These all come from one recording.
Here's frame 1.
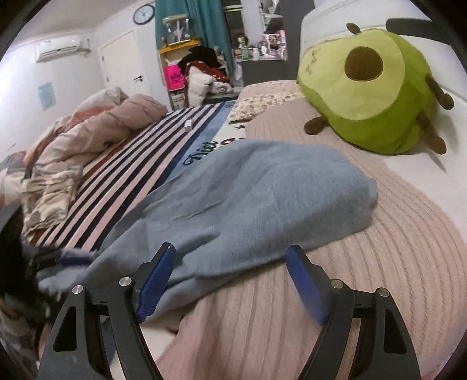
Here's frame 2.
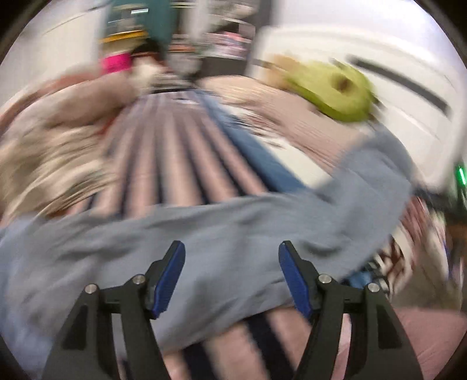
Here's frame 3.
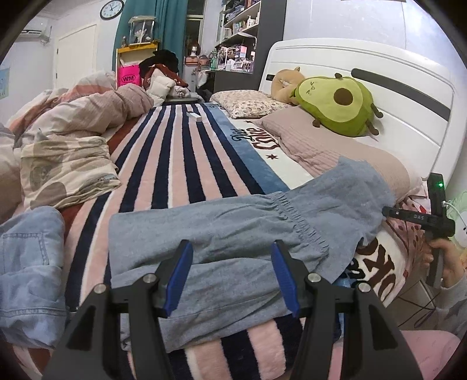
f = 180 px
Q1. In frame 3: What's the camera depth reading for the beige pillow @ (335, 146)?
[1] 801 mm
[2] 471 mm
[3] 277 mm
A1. 2

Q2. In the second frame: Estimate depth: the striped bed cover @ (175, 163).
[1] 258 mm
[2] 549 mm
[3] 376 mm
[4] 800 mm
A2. 3

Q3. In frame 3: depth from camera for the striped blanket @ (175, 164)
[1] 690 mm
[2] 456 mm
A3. 2

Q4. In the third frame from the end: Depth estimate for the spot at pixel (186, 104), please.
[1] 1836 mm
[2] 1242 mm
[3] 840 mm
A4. 1

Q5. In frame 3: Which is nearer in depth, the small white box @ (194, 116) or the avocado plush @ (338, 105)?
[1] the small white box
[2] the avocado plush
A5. 2

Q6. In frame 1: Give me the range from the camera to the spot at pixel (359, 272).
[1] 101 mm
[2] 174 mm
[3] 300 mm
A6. 1

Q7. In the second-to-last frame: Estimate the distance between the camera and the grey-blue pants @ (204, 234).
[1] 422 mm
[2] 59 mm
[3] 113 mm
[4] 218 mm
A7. 4

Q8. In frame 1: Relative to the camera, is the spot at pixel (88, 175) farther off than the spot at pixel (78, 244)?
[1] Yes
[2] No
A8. 1

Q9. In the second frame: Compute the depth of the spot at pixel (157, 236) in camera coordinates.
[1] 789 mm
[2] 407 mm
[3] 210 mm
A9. 3

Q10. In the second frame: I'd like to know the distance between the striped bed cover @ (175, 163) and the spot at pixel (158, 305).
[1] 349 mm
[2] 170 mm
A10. 1

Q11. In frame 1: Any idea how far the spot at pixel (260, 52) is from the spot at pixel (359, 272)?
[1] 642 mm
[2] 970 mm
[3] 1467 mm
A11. 3

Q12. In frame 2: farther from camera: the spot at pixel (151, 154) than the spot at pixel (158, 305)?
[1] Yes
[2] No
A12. 1

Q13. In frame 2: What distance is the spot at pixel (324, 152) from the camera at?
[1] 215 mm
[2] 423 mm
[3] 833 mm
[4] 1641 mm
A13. 2

